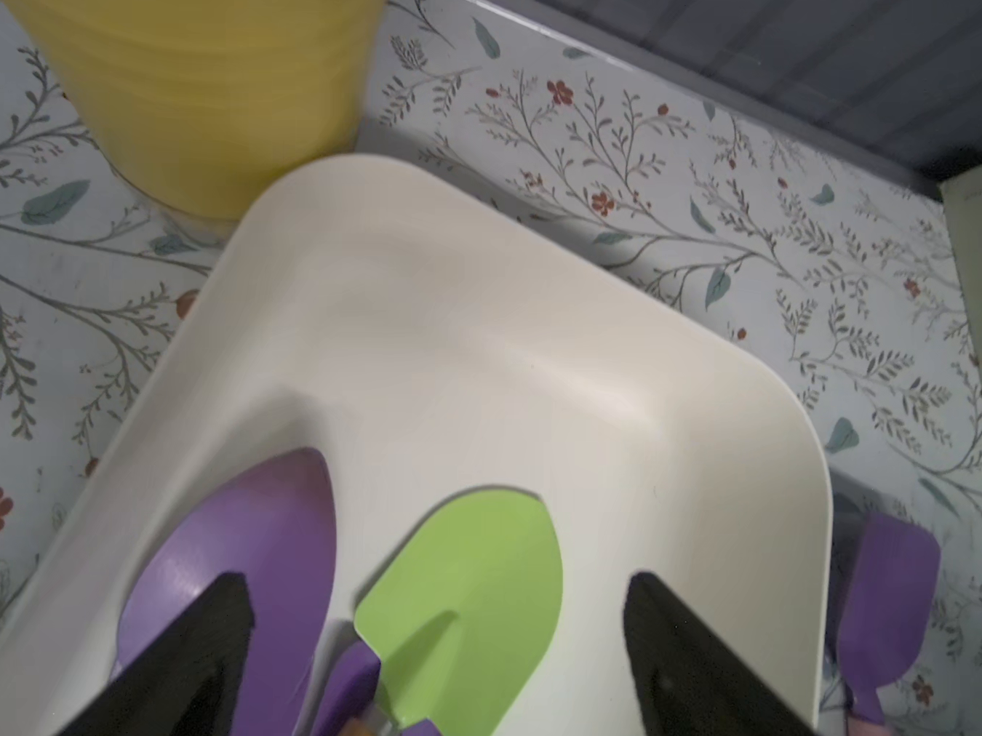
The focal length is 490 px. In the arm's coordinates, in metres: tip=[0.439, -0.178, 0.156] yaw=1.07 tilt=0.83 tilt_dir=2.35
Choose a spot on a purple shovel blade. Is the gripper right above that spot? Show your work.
Purple shovel blade: at (888, 600)
Where the gripper would land: (344, 535)
Error right in the image ≈ 0.297 m
Error up in the image ≈ -0.037 m
Image right, in the arm's axes = (cos(yaw), sin(yaw)) = (cos(1.07), sin(1.07)) = (0.480, 0.877)
Image up, in the arm's axes = (-sin(yaw), cos(yaw)) = (-0.877, 0.480)
Move = error right · image right + error up · image up = 0.297 · (0.480, 0.877) + (-0.037) · (-0.877, 0.480) = (0.175, 0.243) m
Goal = tip + move = (0.439, -0.178) + (0.175, 0.243) = (0.614, 0.065) m
Length of the move = √(0.175² + 0.243²) = 0.299 m
Lined up (within 0.02 m)? 0.299 ≥ 0.02, so no
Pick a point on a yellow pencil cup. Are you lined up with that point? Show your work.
Yellow pencil cup: at (204, 57)
Where the gripper would land: (344, 535)
Error right in the image ≈ -0.056 m
Error up in the image ≈ 0.109 m
Image right, in the arm's axes = (cos(yaw), sin(yaw)) = (cos(1.07), sin(1.07)) = (0.480, 0.877)
Image up, in the arm's axes = (-sin(yaw), cos(yaw)) = (-0.877, 0.480)
Move = error right · image right + error up · image up = -0.056 · (0.480, 0.877) + 0.109 · (-0.877, 0.480) = (-0.122, 0.003) m
Goal = tip + move = (0.439, -0.178) + (-0.122, 0.003) = (0.317, -0.175) m
Length of the move = √((-0.122)² + 0.003²) = 0.122 m
Lined up (within 0.02 m)? 0.122 ≥ 0.02, so no
